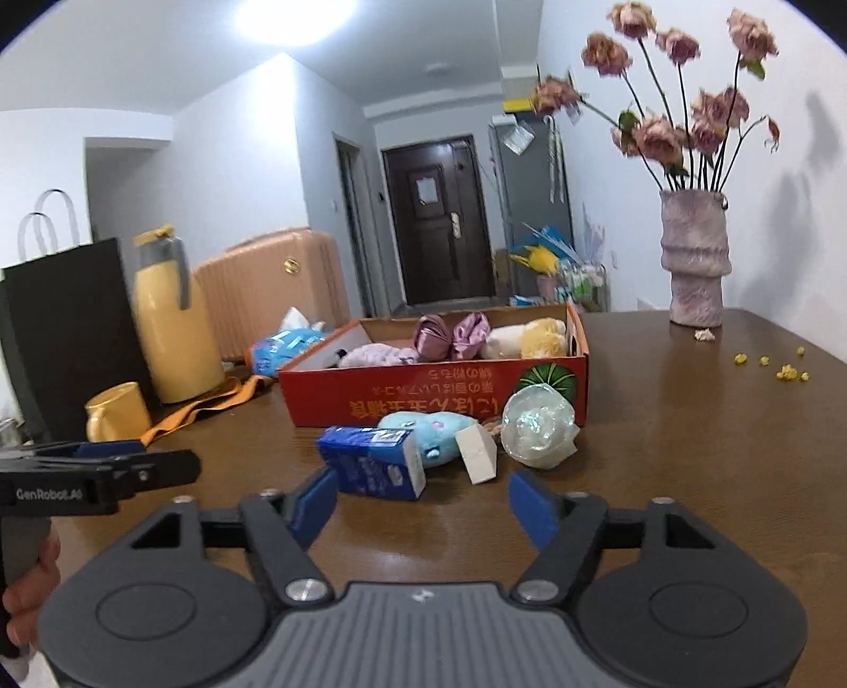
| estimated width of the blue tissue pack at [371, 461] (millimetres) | 79 |
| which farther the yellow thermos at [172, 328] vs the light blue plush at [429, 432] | yellow thermos |
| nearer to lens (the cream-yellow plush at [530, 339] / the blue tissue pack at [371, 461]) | blue tissue pack |
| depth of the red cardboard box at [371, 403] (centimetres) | 40 |
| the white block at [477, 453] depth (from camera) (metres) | 0.30 |
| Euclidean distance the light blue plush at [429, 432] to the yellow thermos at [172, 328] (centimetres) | 53 |
